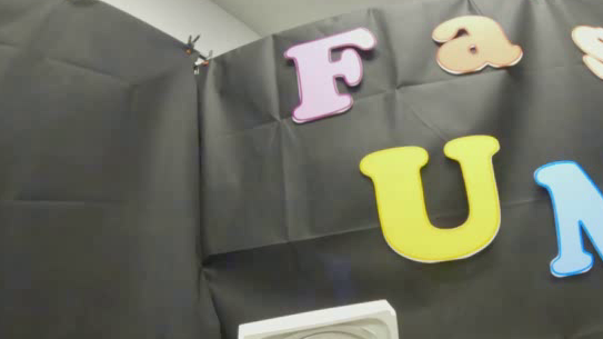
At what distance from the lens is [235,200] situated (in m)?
1.065

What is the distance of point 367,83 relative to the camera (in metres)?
1.013

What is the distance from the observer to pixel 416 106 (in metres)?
0.927

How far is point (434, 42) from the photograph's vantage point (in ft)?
3.151

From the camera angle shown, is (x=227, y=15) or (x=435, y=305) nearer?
(x=435, y=305)

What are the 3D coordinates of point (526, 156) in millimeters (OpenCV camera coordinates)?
(556, -68, 767)

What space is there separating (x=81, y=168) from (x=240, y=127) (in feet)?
1.744

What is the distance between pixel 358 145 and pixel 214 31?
1.879m

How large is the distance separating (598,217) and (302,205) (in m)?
0.791

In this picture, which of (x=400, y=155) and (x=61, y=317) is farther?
(x=400, y=155)

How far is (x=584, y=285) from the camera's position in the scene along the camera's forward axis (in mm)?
610

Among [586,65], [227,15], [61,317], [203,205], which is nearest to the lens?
[61,317]

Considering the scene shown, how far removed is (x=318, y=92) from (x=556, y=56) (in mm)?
729

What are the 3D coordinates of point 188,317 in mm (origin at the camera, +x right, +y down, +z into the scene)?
(-340, 455, 897)

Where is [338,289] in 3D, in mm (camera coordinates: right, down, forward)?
(92, 354, 871)

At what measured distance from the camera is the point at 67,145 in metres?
0.742

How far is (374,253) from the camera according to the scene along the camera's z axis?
862 millimetres

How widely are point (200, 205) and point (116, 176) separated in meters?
0.334

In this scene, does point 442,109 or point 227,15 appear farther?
point 227,15

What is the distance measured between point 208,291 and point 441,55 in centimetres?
106.2

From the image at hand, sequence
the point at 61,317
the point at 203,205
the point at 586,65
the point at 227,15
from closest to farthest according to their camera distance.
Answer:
the point at 61,317 < the point at 586,65 < the point at 203,205 < the point at 227,15

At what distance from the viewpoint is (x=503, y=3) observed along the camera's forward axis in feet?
2.948

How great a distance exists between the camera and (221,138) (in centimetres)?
115.9
